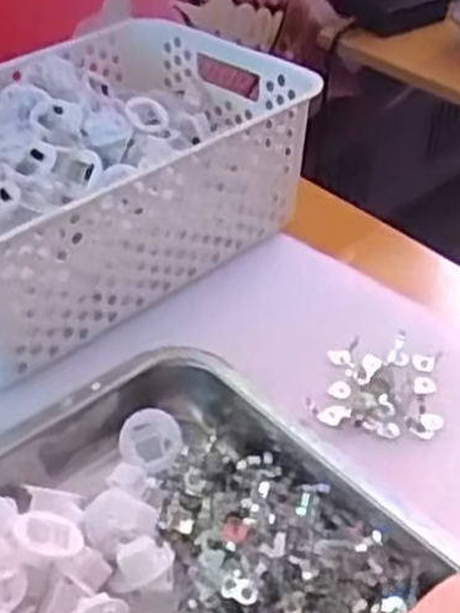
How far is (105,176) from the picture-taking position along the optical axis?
0.608 m

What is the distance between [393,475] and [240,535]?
103mm

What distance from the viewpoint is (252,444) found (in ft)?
1.729

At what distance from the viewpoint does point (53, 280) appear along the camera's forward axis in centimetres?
55.7

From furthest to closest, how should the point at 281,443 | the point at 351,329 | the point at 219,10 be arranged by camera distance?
the point at 219,10 → the point at 351,329 → the point at 281,443

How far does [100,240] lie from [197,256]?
3.70 inches

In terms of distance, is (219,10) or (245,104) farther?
(219,10)

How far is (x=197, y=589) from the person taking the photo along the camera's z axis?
462mm

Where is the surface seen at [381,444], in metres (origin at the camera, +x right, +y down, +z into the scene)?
(0.089, 0.080, 0.542)

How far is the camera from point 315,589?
45.5cm

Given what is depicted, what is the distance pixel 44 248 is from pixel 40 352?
6.7 cm

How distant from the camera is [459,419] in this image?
55.7 cm

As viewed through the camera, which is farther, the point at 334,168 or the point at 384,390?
the point at 334,168

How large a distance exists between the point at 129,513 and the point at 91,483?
49 millimetres

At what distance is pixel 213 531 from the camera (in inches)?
18.92

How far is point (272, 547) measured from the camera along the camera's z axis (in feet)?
1.534

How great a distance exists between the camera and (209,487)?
0.509 m

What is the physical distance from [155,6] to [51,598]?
582 millimetres

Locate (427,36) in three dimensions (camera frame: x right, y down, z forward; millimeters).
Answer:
(205, -281, 930)

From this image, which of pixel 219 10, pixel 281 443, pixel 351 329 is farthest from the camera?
pixel 219 10

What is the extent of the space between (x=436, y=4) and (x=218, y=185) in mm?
463

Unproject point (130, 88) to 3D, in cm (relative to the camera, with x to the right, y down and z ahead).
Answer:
(-8.5, -18.6, 77.1)

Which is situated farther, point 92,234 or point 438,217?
point 438,217
